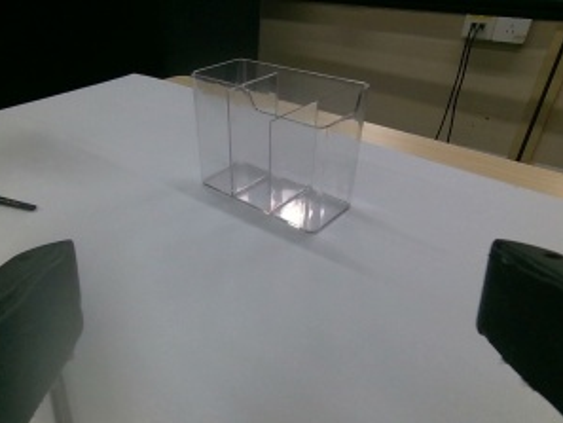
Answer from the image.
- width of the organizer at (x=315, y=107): 13.2cm
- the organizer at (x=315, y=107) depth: 31.7cm
